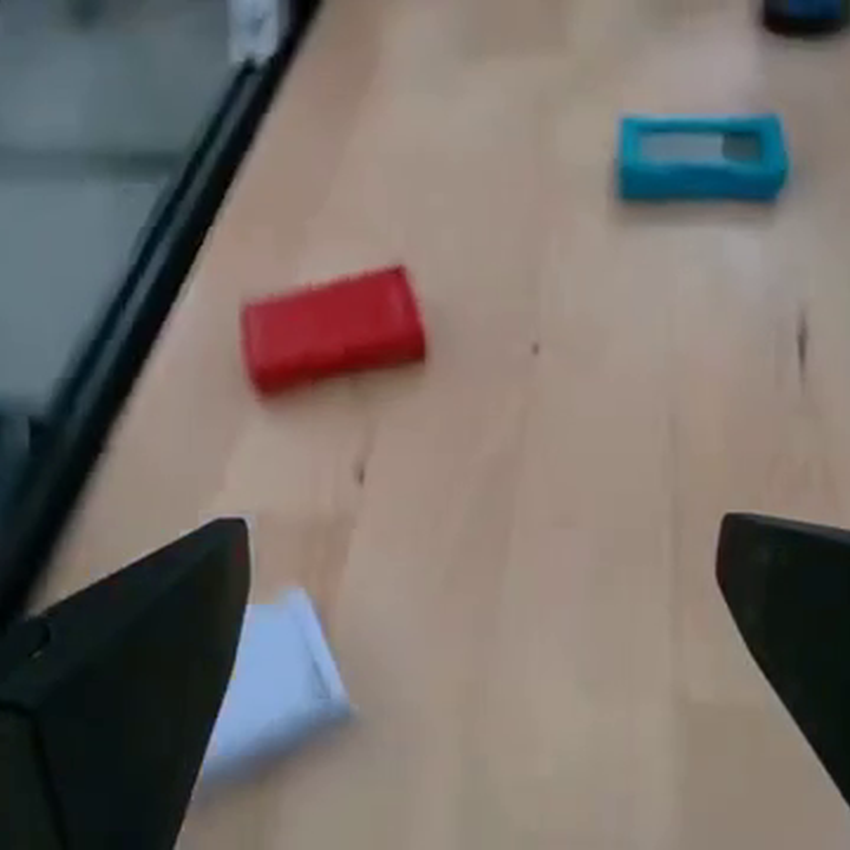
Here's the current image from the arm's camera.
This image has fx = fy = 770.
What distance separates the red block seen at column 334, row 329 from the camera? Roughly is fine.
approx. 26 centimetres
